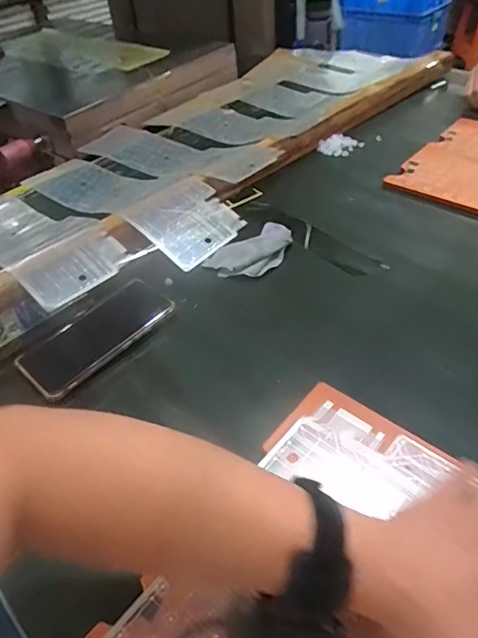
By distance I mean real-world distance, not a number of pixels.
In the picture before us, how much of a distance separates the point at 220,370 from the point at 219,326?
52 mm

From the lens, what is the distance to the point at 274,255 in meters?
0.611

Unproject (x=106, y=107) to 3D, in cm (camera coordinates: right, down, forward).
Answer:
(-28.2, -44.9, 102.7)

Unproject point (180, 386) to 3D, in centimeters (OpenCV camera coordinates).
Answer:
(-6.1, 7.0, 50.3)

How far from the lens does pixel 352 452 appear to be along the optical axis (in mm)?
405

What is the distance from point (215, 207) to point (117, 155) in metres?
0.332

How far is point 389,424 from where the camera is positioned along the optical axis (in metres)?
0.417

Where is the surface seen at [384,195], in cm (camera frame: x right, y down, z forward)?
(20.9, -17.7, 69.5)

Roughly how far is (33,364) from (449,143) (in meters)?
0.707

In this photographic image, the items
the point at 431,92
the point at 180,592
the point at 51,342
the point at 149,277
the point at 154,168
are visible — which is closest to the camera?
the point at 180,592

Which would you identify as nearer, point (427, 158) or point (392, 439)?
point (392, 439)

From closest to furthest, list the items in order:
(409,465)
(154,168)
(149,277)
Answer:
(409,465) → (149,277) → (154,168)

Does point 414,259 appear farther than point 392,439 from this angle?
Yes

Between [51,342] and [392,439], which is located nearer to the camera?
[392,439]

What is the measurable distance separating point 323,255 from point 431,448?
288 millimetres

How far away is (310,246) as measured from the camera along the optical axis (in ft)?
2.051

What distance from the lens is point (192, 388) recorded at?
1.653 feet

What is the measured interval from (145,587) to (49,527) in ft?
0.490

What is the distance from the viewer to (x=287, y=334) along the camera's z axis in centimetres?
54.0

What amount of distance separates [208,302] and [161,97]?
0.732 metres

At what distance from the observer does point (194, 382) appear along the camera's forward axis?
50.6 cm

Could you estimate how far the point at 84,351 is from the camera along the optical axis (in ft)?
1.797

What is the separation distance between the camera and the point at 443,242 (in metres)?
0.585
